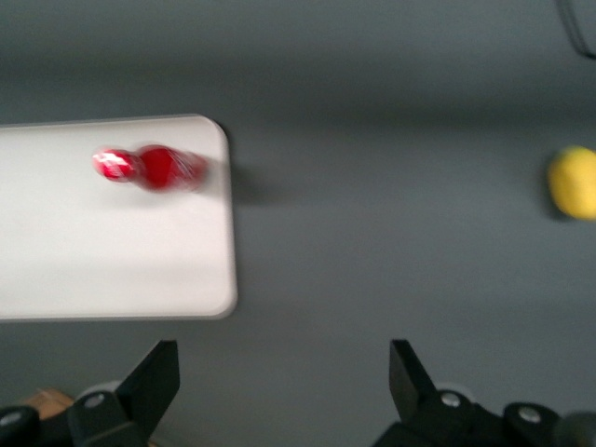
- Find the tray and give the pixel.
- <111, 251>
